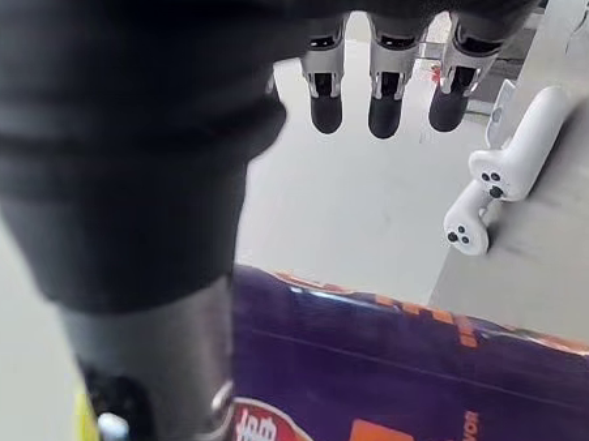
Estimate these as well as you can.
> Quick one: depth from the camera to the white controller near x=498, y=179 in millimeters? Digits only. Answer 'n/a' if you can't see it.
454
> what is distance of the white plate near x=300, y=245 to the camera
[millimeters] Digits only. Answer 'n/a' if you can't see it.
n/a
